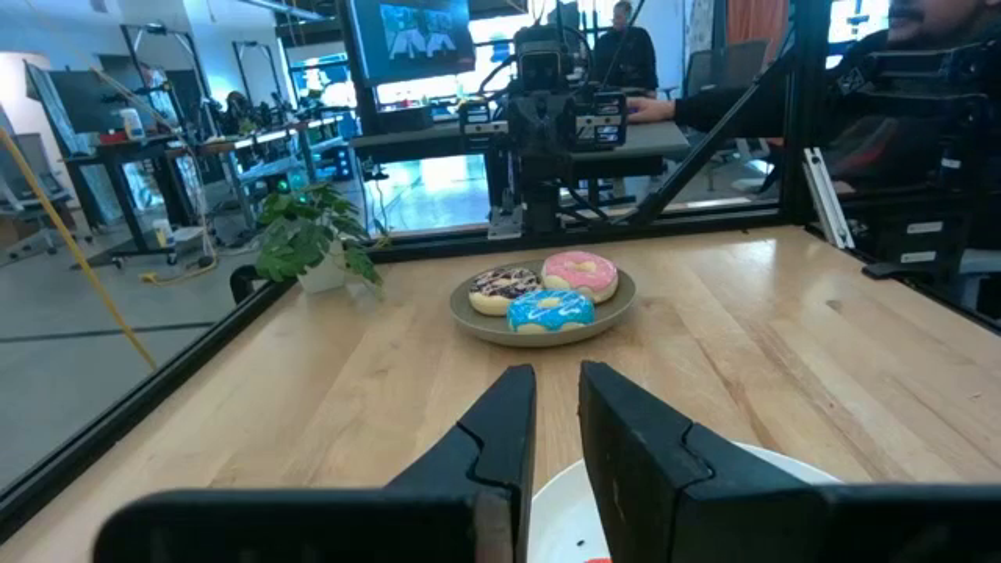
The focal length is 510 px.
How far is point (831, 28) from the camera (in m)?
0.61
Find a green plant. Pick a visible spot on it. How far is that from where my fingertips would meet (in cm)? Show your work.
Where the fingertips would meet: pixel (551, 375), depth ≈ 11.0 cm
Green plant: pixel (307, 216), depth ≈ 62.1 cm
Forward = object depth − fingertip depth = 62.1 − 11.0 = 51.1 cm
Right of the fingertips ≈ -25.2 cm
Down from the fingertips ≈ -10.5 cm
Total distance = √(forward² + right² + down²) = √(51.1² + (-25.2)² + (-10.5)²) = 57.9 cm
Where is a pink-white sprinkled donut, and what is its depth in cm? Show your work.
Position in the image: (579, 271)
Edge pixels: (544, 263), (617, 286)
Apparent size = √((617 − 544)² + (286 − 263)²) = 77 px
Real size ≈ 8.0 cm
Depth = focal length × real size ÷ apparent size = 510 × 8.0 ÷ 77 = 53.0 cm
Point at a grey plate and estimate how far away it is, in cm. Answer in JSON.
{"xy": [488, 327], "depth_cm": 49.2}
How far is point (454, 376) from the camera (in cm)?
42.6
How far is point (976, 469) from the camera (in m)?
0.28
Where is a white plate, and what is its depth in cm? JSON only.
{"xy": [565, 524], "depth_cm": 27.1}
